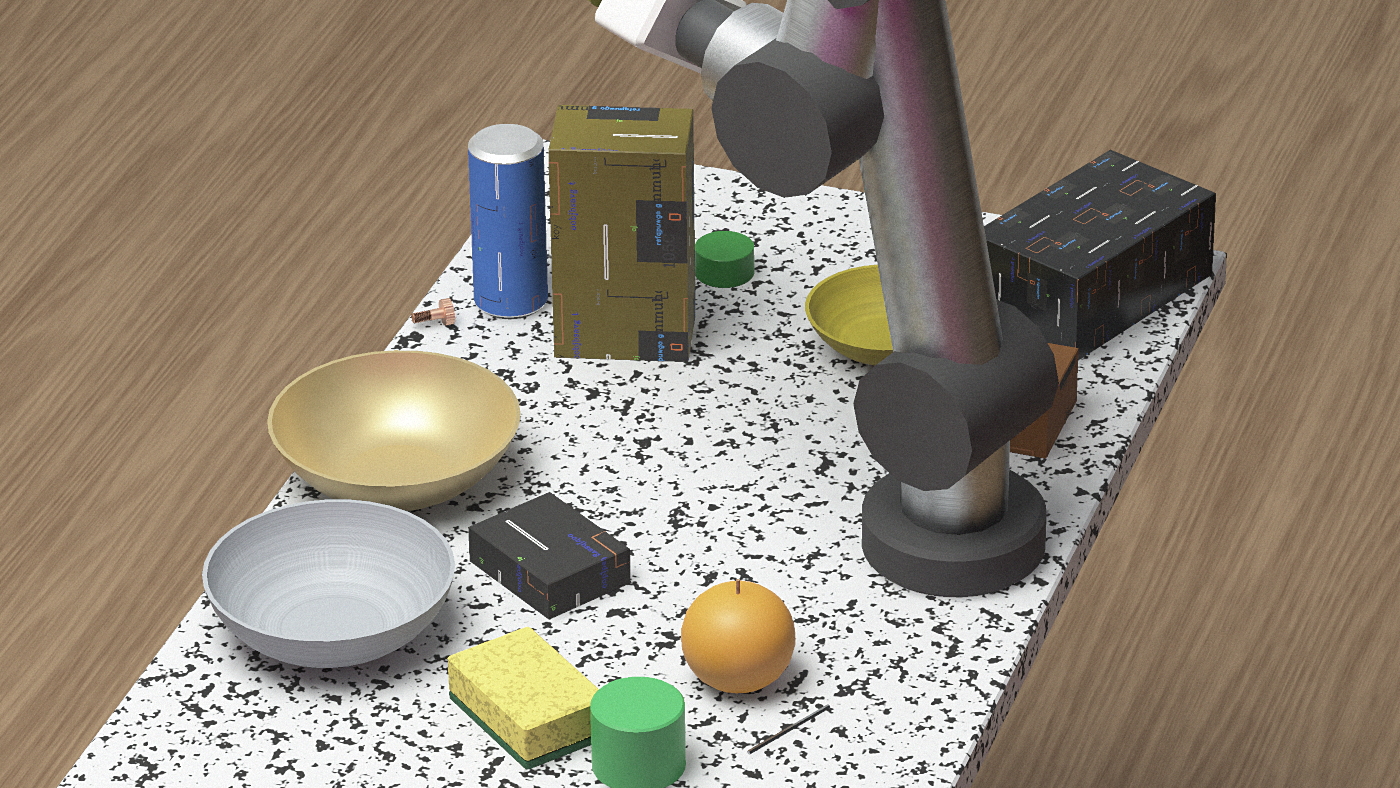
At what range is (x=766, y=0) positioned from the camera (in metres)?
5.591

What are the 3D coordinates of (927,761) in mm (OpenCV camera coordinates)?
(142, 230, 3305)

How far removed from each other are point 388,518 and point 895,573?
33.4cm

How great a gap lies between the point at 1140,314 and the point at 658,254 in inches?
13.89

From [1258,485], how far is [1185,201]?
107.8cm

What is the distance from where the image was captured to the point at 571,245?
12.013ft

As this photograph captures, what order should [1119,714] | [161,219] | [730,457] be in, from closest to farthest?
1. [730,457]
2. [1119,714]
3. [161,219]

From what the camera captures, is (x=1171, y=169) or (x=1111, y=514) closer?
(x=1111, y=514)

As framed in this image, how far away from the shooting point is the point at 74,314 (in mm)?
5065

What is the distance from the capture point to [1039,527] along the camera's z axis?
136.56 inches

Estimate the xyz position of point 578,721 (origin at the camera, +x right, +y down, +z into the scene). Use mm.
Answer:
(-76, 205, 3306)

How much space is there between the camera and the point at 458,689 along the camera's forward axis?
3349 millimetres

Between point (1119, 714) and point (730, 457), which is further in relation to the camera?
point (1119, 714)

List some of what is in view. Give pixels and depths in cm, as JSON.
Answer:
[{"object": "bowl", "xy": [329, 581], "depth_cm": 346.7}]

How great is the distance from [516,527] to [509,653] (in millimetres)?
151

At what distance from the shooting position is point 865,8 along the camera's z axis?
129.37 inches

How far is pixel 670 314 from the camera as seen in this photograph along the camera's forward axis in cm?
368.5

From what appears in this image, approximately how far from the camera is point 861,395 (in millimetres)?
3422
